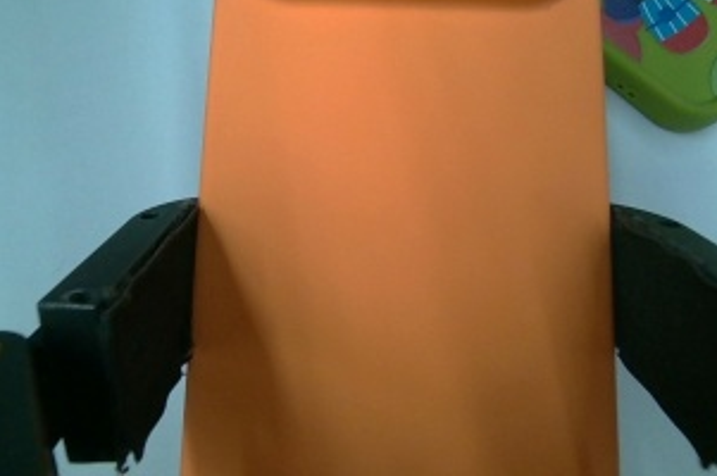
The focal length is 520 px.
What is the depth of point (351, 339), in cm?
7.8
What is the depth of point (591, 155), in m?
0.082
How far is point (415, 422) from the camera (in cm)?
7.6
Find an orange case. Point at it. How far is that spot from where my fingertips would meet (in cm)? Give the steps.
Where the fingertips would meet: pixel (388, 220), depth ≈ 11.2 cm
Orange case: pixel (406, 339), depth ≈ 7.8 cm
Ahead = object depth - fingertip depth = 7.8 - 11.2 = -3.4 cm
Right of the fingertips ≈ 0.0 cm
Down from the fingertips ≈ 1.6 cm
Distance = √(ahead² + right² + down²) = √((-3.4)² + 0.0² + 1.6²) = 3.8 cm
